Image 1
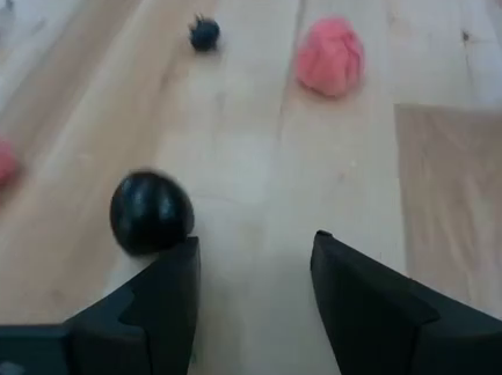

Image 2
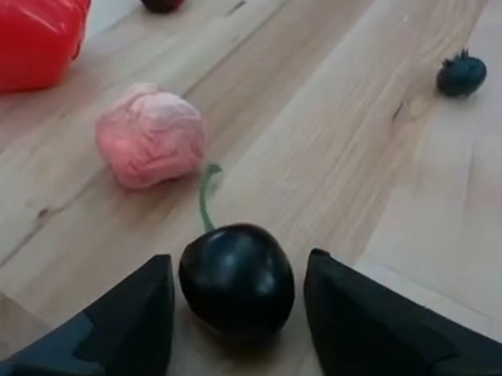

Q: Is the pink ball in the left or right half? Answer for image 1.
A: right
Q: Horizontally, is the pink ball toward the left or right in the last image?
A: left
